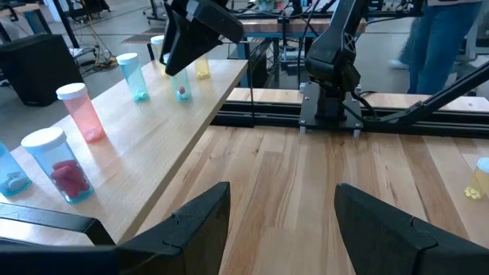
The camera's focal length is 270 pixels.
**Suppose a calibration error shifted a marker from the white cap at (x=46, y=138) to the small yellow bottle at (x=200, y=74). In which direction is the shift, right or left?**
right

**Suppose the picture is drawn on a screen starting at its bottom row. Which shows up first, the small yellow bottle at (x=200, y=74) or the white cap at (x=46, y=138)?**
the white cap

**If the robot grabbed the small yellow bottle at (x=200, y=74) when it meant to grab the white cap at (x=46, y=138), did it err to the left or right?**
right

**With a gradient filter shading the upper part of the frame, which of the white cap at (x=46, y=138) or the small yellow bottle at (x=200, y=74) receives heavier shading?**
the small yellow bottle

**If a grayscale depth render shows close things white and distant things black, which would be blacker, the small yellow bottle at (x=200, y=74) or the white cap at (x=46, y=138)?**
the small yellow bottle

